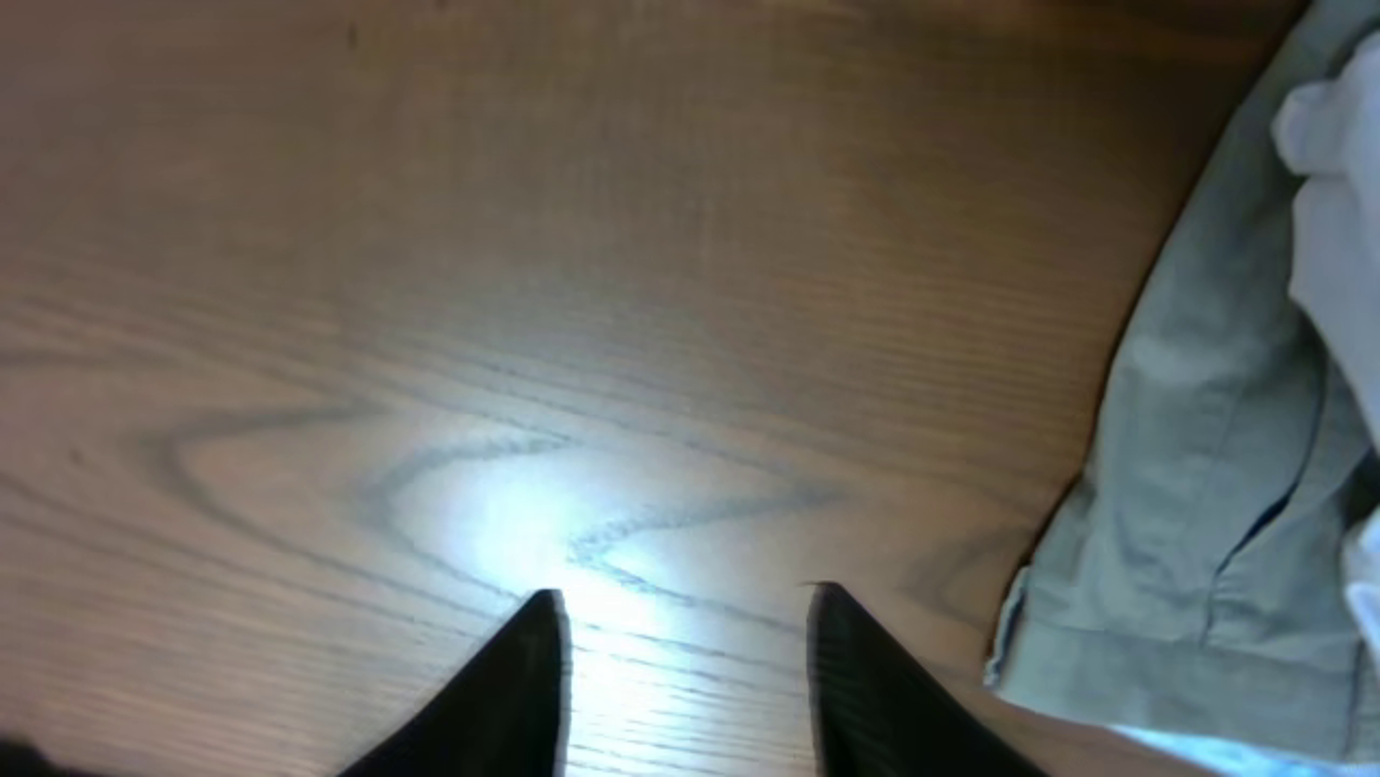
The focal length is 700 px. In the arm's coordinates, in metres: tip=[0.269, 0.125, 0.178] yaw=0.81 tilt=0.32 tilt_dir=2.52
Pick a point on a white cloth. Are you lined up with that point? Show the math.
White cloth: at (1329, 115)
Where the gripper would land: (707, 419)
Gap right in the picture ≈ 0.214 m
Gap up in the picture ≈ 0.112 m
Picture right, in the arm's axes = (cos(yaw), sin(yaw)) = (cos(0.81), sin(0.81)) = (0.689, 0.724)
Picture up, in the arm's axes = (-sin(yaw), cos(yaw)) = (-0.724, 0.689)
Move = gap right × picture right + gap up × picture up = 0.214 × (0.689, 0.724) + 0.112 × (-0.724, 0.689) = (0.066, 0.232) m
Goal = tip + move = (0.269, 0.125) + (0.066, 0.232) = (0.335, 0.357) m
Length of the move = √(0.066² + 0.232²) = 0.241 m
Lined up (within 0.02 m)? 0.241 ≥ 0.02, so no
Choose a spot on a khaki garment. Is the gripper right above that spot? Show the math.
Khaki garment: at (1180, 633)
Where the gripper would land: (707, 419)
Gap right in the picture ≈ 0.186 m
Gap up in the picture ≈ -0.081 m
Picture right, in the arm's axes = (cos(yaw), sin(yaw)) = (cos(0.81), sin(0.81)) = (0.689, 0.724)
Picture up, in the arm's axes = (-sin(yaw), cos(yaw)) = (-0.724, 0.689)
Move = gap right × picture right + gap up × picture up = 0.186 × (0.689, 0.724) + (-0.081) × (-0.724, 0.689) = (0.187, 0.079) m
Goal = tip + move = (0.269, 0.125) + (0.187, 0.079) = (0.456, 0.204) m
Length of the move = √(0.187² + 0.079²) = 0.203 m
Lined up (within 0.02 m)? 0.203 ≥ 0.02, so no
